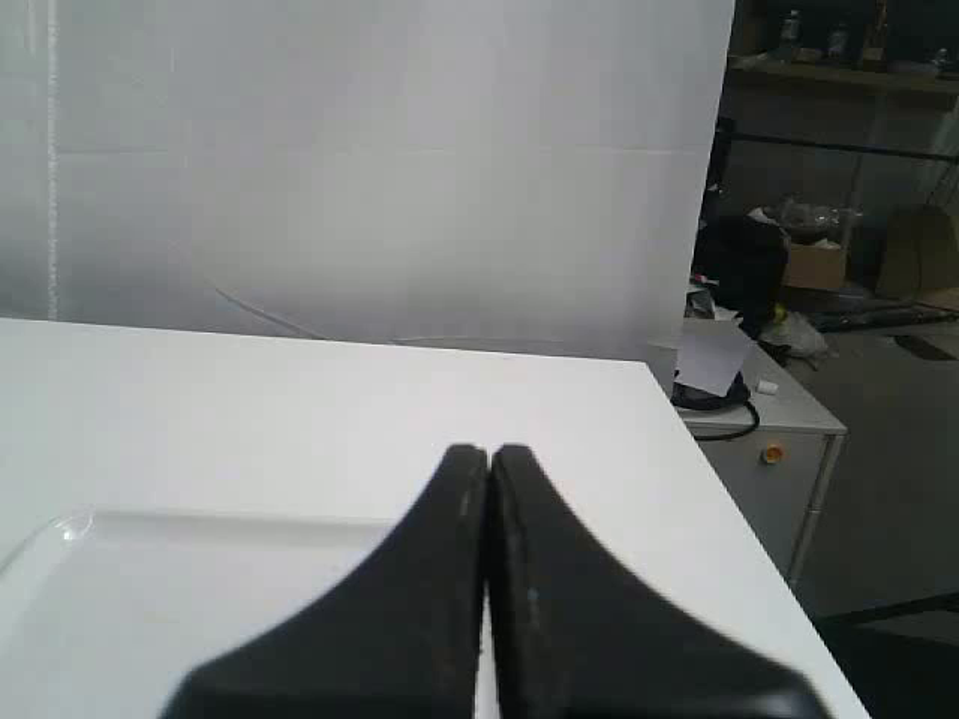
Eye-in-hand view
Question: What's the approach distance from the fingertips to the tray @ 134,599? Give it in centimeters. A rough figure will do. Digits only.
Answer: 21

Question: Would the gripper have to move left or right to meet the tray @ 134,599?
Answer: left

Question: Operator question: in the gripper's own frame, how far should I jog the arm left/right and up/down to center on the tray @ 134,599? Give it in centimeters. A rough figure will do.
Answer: 18 left and 19 down

